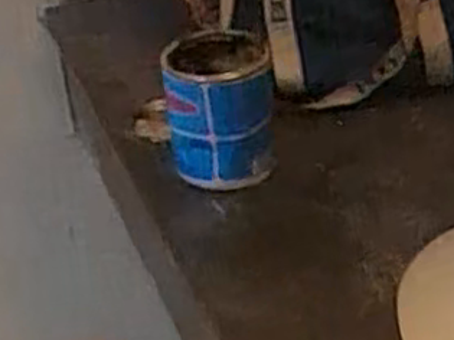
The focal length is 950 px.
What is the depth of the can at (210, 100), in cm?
95.2
